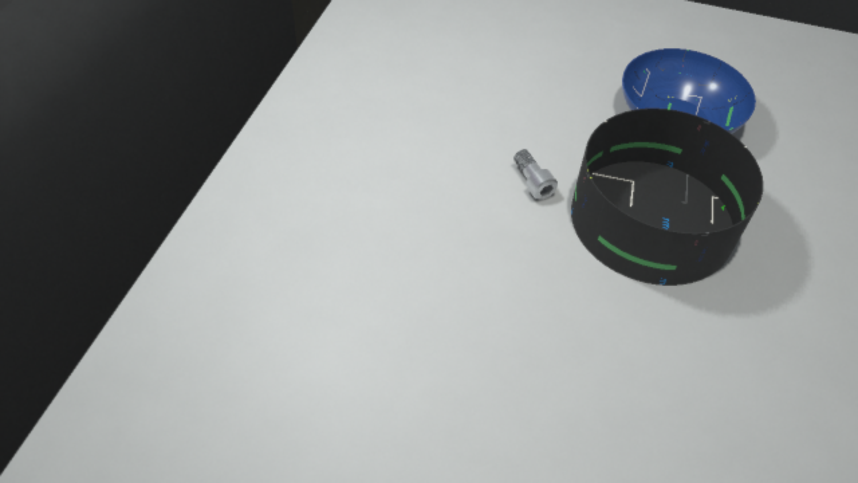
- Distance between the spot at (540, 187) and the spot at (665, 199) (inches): 5.7
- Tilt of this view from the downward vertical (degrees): 40
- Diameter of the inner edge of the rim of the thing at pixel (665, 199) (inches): 7.0
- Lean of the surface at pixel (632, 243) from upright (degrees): 0
